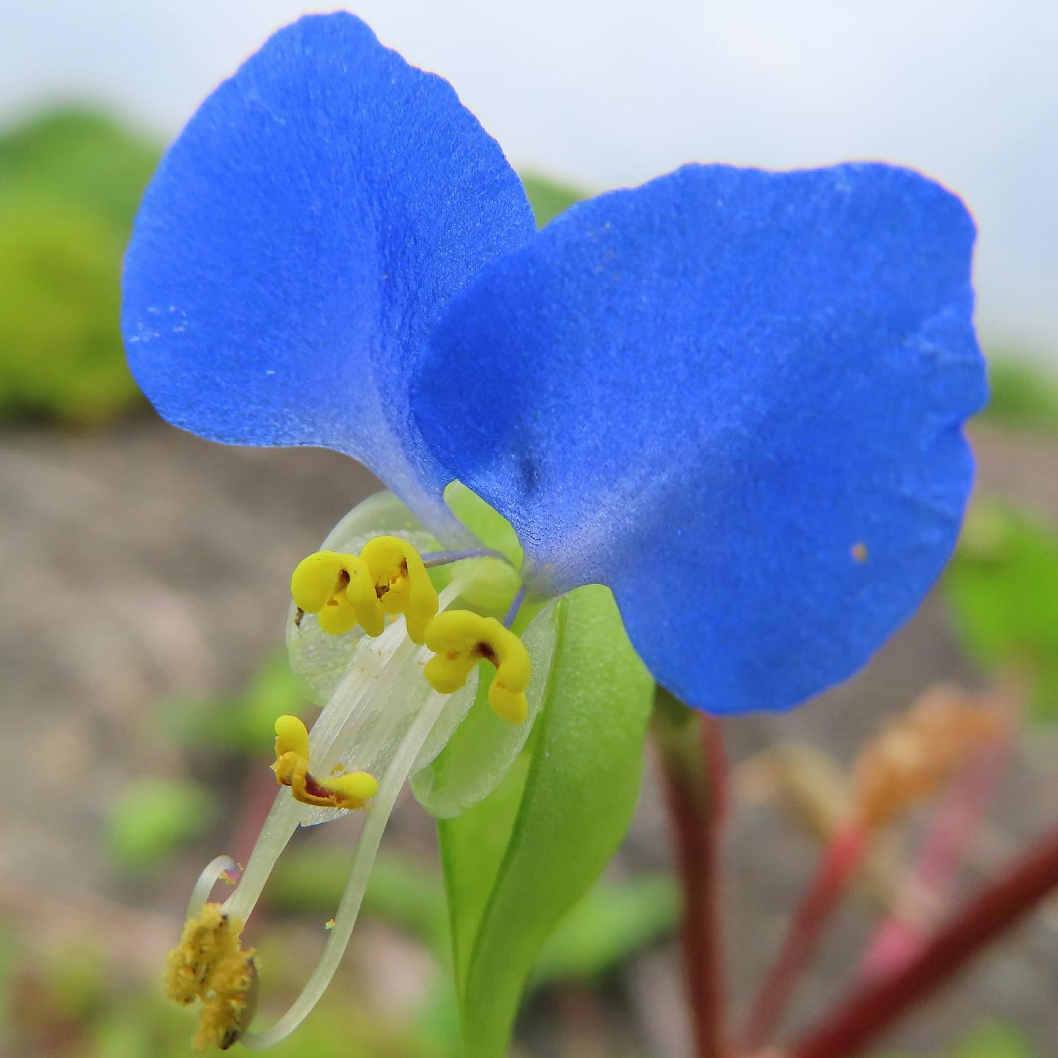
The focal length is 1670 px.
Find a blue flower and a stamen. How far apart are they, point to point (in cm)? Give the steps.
Blue flower: pixel (580, 357), depth ~ 3.4 cm
Stamen: pixel (355, 877), depth ~ 3.7 cm
Difference in the image plane ~ 1.2 cm
Depth difference = 3.7 - 3.4 = 0.3 cm
Straight-line distance = sqrt(difference in the image plane**2 + depth difference**2) = sqrt(1.2**2 + 0.3**2) = 1.2 cm
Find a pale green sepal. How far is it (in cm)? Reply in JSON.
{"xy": [486, 735], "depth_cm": 3.7}
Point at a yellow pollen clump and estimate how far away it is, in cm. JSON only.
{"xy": [214, 977], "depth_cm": 3.6}
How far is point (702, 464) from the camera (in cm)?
3.4
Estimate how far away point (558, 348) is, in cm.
3.5
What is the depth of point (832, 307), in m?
0.032
